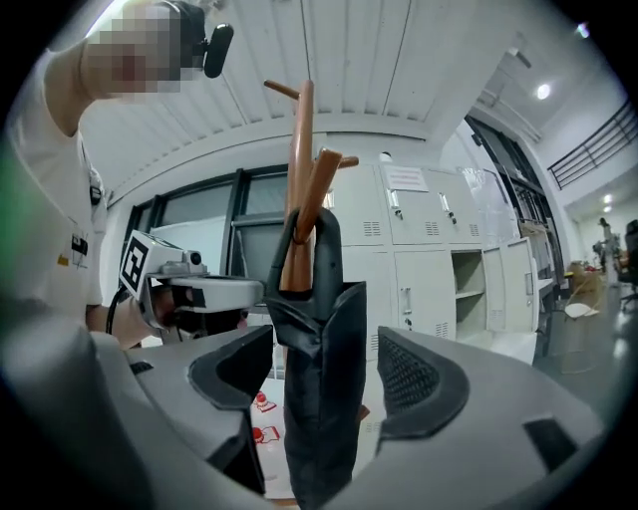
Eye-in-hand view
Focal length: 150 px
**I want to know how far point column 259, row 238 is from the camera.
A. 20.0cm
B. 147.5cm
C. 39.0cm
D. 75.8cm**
B

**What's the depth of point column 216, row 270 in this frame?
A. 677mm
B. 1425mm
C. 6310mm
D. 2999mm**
B

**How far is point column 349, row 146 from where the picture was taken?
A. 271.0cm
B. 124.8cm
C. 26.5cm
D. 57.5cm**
B

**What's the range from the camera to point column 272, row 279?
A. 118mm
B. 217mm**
A

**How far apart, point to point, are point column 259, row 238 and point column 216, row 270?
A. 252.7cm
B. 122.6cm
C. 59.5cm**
C

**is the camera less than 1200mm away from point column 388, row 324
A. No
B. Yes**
B

